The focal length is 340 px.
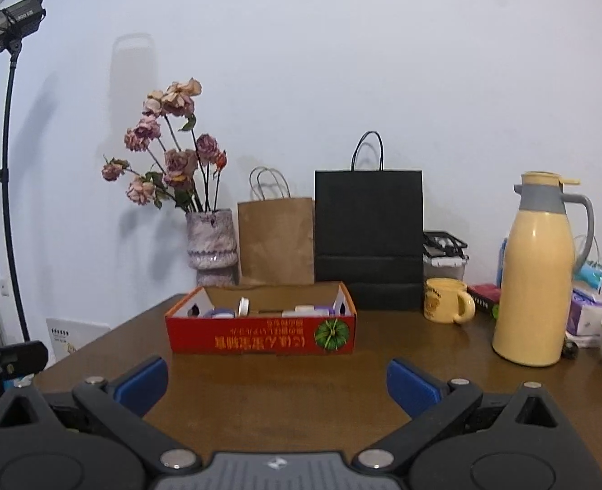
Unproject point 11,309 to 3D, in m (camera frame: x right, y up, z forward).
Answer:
(-1.473, -0.287, 1.213)

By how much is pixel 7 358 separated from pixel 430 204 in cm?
88.6

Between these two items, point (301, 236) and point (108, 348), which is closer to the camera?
point (108, 348)

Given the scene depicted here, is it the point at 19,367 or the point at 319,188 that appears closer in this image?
the point at 19,367

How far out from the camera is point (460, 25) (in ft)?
2.418

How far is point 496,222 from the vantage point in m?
0.804

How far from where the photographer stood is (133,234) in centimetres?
100.7

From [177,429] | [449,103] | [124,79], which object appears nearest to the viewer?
[177,429]

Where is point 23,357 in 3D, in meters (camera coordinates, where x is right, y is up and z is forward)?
(-0.150, -0.057, 0.128)

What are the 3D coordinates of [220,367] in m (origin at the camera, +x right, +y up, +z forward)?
(-0.127, -0.194, 0.498)

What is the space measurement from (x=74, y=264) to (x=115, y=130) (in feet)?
1.743

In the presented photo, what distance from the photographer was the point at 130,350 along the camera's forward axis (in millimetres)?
552

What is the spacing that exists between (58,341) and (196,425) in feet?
4.078

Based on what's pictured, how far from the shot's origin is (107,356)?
1.712ft

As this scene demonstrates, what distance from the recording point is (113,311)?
1.065 meters

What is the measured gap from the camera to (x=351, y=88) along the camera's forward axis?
82.8 centimetres

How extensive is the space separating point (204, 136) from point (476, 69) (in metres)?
0.752

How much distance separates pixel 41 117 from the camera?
40.42 inches

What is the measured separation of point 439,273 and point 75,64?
145.8cm

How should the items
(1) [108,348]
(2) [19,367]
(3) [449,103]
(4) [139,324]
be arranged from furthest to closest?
(3) [449,103]
(4) [139,324]
(1) [108,348]
(2) [19,367]

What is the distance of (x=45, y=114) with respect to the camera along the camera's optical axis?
1.021 m

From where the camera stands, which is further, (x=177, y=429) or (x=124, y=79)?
(x=124, y=79)

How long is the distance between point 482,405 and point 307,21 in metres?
1.016
